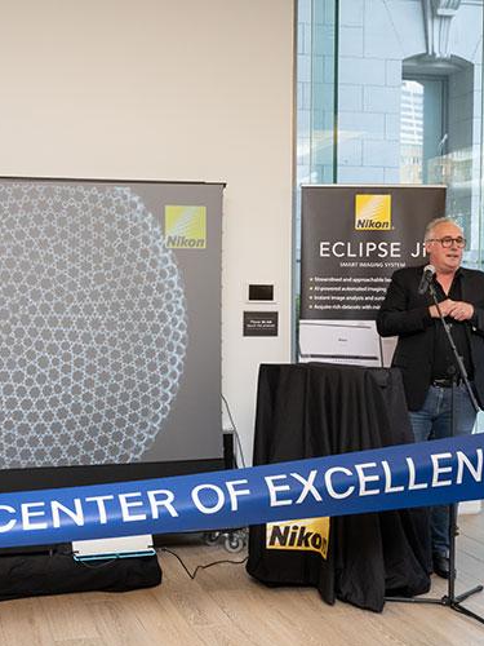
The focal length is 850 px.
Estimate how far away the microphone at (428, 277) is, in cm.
355.1
